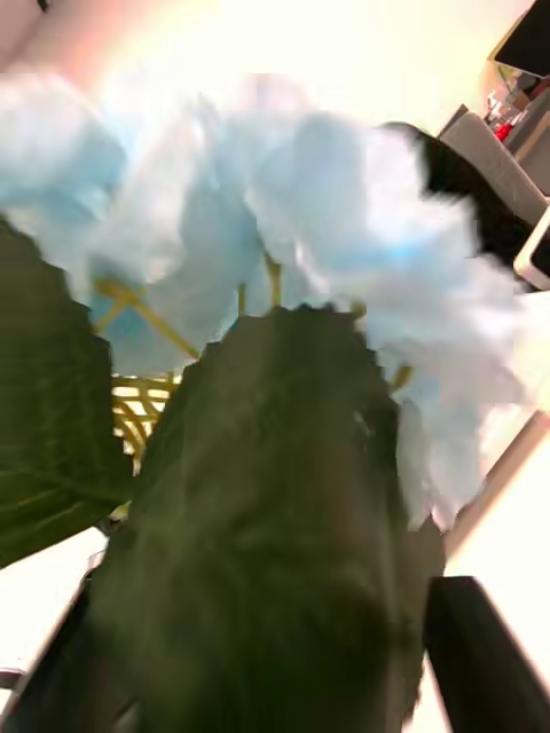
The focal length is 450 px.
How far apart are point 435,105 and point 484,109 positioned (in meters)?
0.229

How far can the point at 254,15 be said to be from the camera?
211.7 centimetres

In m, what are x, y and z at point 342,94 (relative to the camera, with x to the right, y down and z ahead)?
(0.350, -1.315, 2.144)

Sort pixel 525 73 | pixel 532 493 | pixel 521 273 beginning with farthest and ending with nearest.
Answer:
pixel 525 73 → pixel 521 273 → pixel 532 493

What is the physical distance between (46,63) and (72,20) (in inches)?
9.83

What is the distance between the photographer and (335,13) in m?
2.092

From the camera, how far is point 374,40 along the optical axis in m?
2.102

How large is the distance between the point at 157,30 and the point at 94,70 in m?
0.364

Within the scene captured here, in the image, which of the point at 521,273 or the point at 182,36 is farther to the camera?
the point at 182,36

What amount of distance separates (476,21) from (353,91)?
25.03 inches

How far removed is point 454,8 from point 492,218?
157.5cm

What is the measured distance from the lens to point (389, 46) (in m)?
2.104

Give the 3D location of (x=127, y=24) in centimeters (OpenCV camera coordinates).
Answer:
(-69.2, -168.3, 217.9)

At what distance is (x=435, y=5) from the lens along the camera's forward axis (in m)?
2.069

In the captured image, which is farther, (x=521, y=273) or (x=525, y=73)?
(x=525, y=73)

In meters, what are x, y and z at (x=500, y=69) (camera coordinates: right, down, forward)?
(1.073, -1.390, 2.068)

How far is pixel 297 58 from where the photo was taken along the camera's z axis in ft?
6.972

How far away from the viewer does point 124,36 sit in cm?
218.1

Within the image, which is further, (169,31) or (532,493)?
(169,31)

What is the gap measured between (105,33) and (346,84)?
3.970 feet

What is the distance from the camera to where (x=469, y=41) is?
2100 millimetres

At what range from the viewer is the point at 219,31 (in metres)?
2.135

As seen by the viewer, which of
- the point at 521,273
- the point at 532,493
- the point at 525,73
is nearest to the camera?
the point at 532,493
